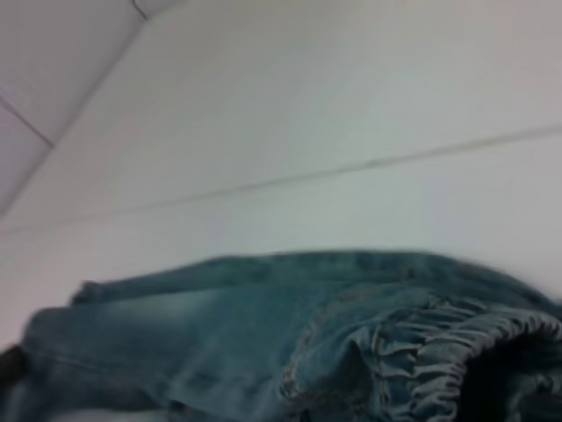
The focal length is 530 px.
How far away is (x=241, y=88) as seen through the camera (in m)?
0.69

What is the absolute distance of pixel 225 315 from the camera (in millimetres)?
408

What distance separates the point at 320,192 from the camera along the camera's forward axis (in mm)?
458

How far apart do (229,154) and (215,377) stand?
288 millimetres

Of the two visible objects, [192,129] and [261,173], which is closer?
[261,173]

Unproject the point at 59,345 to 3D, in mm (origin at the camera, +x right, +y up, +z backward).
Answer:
(-212, -124, -501)

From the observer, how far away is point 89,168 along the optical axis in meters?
0.83

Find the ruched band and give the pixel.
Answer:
(438, 360)

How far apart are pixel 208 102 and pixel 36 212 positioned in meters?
0.34

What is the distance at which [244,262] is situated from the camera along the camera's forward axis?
0.45 m

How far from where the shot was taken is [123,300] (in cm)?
49.8

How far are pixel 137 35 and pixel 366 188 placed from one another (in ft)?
2.86

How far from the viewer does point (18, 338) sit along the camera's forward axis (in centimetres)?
60.4

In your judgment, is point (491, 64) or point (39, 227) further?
point (39, 227)

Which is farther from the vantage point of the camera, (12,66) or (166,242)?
(12,66)

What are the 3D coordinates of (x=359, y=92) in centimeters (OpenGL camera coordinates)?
(7.2, 11.7, -52.3)

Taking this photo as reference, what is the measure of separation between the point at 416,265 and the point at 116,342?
0.27 meters

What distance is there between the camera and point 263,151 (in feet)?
1.83
